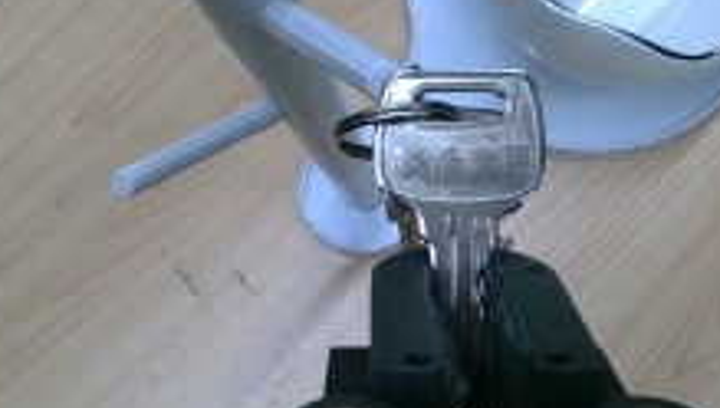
### Please give distance of the point at (596, 37) from the silver key near (455, 169). Give it in m.
0.180

### The point at (461, 113) is how far from the point at (695, 182)? Give it in m.
0.264

### Estimate the true distance between the point at (116, 396) and the point at (100, 31). Give it in m.
0.183

